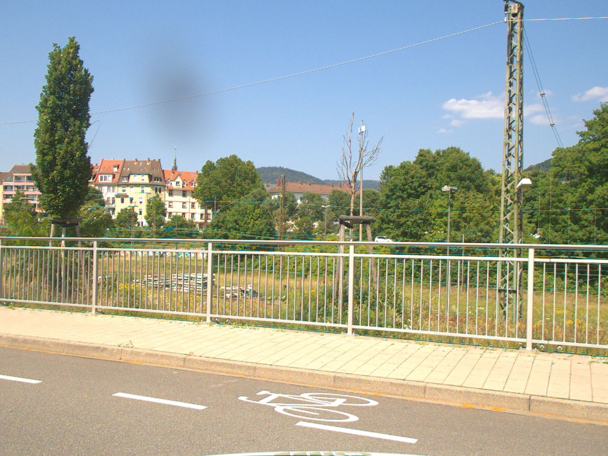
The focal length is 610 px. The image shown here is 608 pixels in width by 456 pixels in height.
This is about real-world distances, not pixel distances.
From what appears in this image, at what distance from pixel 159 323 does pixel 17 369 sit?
116 inches

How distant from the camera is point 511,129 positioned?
22500mm

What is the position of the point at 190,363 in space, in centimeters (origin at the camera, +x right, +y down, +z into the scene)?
(-141, 161, 759)

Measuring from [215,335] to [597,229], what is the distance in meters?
77.6

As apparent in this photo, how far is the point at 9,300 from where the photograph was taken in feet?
39.1

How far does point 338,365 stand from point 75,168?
901 cm

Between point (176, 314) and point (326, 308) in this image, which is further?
point (326, 308)

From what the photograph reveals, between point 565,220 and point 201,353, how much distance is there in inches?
3186

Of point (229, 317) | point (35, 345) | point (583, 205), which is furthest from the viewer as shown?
point (583, 205)

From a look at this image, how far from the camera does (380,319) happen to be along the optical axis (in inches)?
394

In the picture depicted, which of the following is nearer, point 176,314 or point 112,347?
point 112,347

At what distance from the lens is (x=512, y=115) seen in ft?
73.8

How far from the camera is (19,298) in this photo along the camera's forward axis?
12334 mm

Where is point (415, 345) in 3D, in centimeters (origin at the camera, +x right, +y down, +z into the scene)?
(148, 149, 819)

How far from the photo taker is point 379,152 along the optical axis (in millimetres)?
10952

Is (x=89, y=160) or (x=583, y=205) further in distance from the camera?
(x=583, y=205)

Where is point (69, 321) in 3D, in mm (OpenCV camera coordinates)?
(-3889, 1481, 10116)

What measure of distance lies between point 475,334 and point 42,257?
9901 millimetres

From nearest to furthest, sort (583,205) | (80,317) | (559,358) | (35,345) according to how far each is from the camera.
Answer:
(559,358) < (35,345) < (80,317) < (583,205)

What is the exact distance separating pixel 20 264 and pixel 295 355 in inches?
369

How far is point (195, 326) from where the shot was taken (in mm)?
9575

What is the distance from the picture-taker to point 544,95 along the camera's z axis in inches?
991

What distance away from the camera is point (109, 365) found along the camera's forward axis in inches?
297
